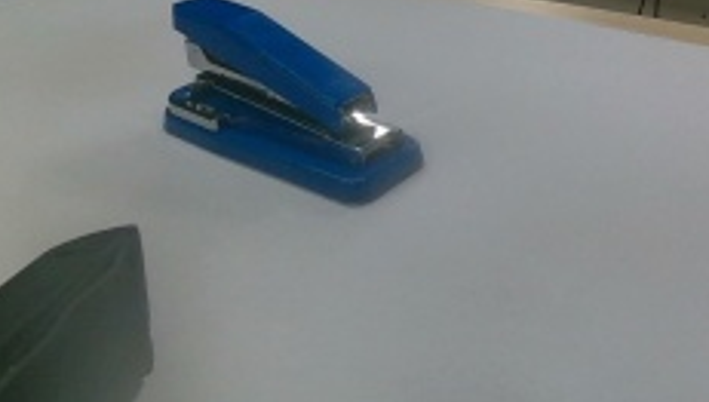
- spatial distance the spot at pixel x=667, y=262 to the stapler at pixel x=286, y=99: 16.6 centimetres.
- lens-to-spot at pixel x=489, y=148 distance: 30.6 centimetres.
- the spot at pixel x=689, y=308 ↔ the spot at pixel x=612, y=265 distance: 3.0 centimetres.
